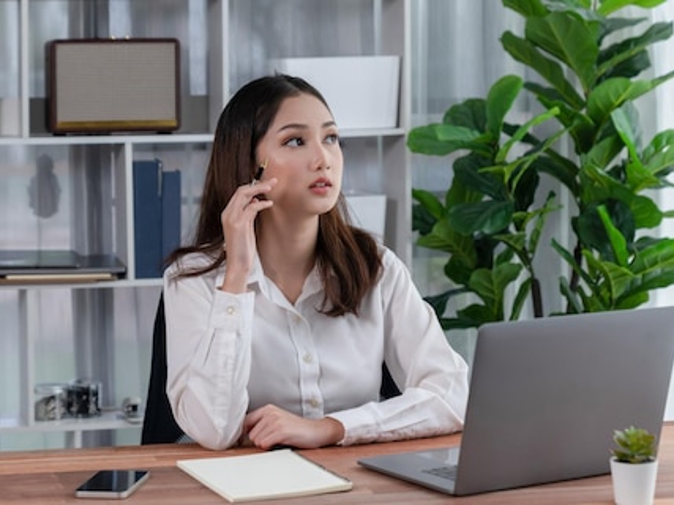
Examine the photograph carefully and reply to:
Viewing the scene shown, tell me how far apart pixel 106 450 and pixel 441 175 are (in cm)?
212

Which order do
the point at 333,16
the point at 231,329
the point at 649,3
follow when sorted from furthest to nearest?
1. the point at 333,16
2. the point at 649,3
3. the point at 231,329

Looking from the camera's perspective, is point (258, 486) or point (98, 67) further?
point (98, 67)

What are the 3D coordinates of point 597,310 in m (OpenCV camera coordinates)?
(0.67, 0.15, 3.58)

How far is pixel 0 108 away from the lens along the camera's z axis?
3.93 metres

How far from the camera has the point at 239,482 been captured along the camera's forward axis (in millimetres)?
2009

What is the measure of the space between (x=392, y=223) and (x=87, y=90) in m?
0.88

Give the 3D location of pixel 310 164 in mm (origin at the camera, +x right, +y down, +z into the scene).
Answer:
(-48, -155, 2500)

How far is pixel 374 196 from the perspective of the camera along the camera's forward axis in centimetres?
373

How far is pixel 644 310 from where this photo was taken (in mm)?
2000

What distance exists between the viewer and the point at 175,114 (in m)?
3.67

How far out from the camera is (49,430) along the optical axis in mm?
3725

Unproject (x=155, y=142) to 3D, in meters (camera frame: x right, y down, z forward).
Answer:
(-0.50, -0.30, 3.89)

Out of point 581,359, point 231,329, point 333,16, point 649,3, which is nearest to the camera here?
point 581,359

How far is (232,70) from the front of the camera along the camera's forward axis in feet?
13.4

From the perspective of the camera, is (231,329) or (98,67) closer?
(231,329)

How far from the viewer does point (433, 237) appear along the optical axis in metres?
3.74

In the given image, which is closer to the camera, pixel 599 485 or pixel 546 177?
pixel 599 485

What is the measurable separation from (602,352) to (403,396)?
528mm

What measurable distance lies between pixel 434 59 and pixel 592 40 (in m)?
0.79

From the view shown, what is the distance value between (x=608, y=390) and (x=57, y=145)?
2404mm

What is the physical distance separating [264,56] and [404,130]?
1.94 feet

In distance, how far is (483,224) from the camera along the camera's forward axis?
11.7ft
